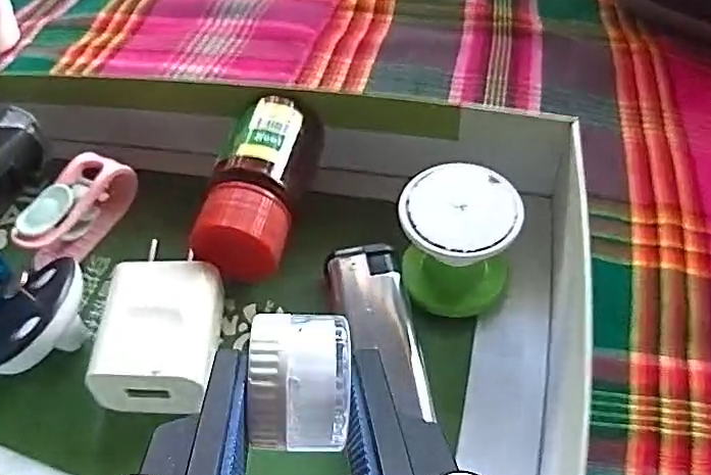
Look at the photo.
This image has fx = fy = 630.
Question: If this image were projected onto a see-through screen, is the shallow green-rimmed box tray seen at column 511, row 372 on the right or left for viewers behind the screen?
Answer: Left.

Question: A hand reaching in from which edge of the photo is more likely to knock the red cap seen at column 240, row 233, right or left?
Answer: Left.

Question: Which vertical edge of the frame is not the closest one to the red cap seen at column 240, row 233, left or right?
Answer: Right.

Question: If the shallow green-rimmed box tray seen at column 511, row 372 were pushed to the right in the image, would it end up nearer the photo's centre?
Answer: No.

